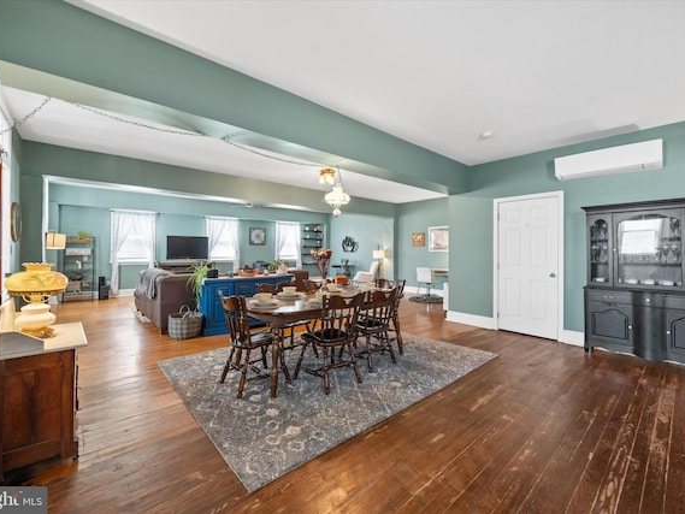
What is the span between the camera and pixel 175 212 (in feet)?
29.5

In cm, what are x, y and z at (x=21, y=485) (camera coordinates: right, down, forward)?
(-174, 124, 174)

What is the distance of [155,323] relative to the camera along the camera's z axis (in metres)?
5.08

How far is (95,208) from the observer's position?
8.37 m

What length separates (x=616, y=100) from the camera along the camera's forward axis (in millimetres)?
3078

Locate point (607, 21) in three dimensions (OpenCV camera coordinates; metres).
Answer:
(1.76, -1.56, 2.04)

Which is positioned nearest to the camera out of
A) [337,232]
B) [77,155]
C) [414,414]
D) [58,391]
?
[58,391]

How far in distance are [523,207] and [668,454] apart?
355 cm

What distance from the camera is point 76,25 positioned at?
203cm

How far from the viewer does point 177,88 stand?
2.43m

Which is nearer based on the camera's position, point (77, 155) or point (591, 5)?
point (591, 5)

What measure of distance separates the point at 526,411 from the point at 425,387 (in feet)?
2.71

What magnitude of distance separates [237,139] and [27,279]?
6.14ft

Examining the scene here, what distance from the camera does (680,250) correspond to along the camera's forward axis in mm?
3442

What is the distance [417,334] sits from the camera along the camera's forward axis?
4.83 m

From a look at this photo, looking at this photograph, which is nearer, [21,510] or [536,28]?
[21,510]

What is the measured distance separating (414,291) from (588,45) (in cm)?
776

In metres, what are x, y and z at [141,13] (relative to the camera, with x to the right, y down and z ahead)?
(-1.29, -1.57, 2.06)

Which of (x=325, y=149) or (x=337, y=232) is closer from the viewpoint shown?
(x=325, y=149)

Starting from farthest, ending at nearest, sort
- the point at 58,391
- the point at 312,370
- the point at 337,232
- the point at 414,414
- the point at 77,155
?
the point at 337,232 → the point at 77,155 → the point at 312,370 → the point at 414,414 → the point at 58,391

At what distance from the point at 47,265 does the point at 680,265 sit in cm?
585

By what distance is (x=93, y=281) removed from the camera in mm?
8368

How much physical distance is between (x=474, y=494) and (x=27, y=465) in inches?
97.6
